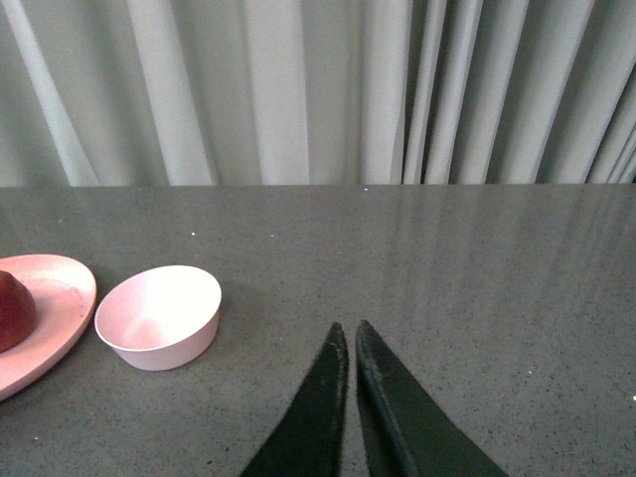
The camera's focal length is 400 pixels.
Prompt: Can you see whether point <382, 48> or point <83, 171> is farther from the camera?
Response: point <83, 171>

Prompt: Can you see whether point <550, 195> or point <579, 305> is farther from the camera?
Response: point <550, 195>

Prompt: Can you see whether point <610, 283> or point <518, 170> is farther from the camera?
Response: point <518, 170>

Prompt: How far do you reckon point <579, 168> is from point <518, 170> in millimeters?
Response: 102 millimetres

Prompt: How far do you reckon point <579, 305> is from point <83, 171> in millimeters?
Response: 782 millimetres

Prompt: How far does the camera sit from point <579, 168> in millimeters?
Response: 682 millimetres

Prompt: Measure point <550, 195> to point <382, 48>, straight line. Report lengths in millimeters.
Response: 393 millimetres

